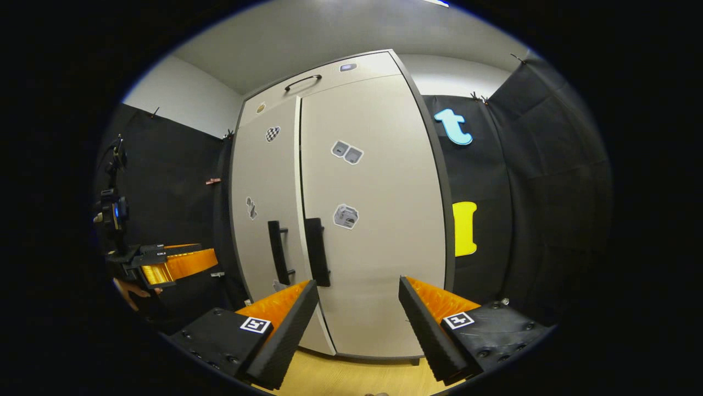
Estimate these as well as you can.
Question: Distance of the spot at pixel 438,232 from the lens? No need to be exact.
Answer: around 0.26 m

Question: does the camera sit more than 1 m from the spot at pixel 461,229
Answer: no

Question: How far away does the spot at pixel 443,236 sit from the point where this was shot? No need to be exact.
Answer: around 0.26 m

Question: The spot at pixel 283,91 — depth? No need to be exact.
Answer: around 0.40 m

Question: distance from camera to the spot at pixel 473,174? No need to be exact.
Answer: around 0.75 m

